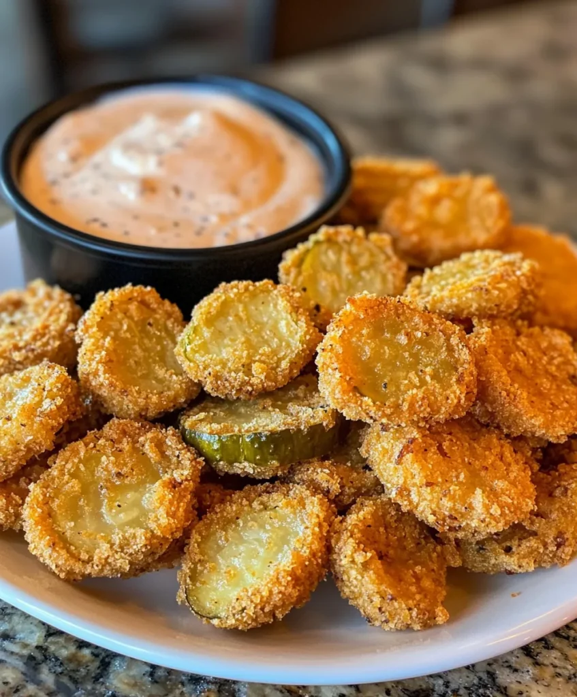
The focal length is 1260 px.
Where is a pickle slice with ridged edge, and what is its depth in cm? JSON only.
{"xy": [263, 429], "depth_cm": 25.2}
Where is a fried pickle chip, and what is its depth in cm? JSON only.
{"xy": [113, 501], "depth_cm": 24.8}
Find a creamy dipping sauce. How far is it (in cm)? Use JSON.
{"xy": [173, 170], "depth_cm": 32.0}
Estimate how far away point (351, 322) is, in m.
0.25
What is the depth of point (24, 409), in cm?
25.3
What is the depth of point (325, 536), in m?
0.24
